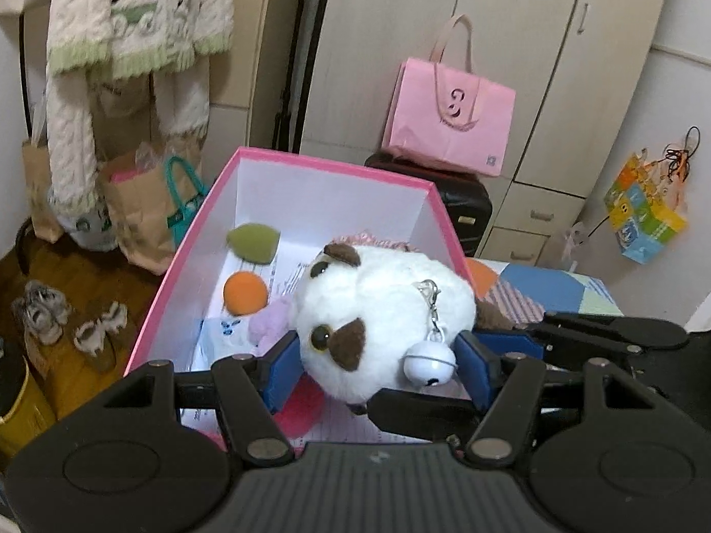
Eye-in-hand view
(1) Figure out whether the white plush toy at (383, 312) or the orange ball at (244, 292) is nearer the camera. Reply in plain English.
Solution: Between the orange ball at (244, 292) and the white plush toy at (383, 312), the lens is nearest to the white plush toy.
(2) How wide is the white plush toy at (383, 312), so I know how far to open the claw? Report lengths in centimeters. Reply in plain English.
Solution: The span of the white plush toy at (383, 312) from edge to edge is 7.4 centimeters.
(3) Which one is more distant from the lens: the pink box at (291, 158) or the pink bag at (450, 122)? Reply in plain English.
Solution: Of the two, the pink box at (291, 158) and the pink bag at (450, 122), the farther is the pink bag.
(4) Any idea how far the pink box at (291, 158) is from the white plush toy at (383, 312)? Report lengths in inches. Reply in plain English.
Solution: Taking depth into account, the pink box at (291, 158) and the white plush toy at (383, 312) are 10.4 inches apart.
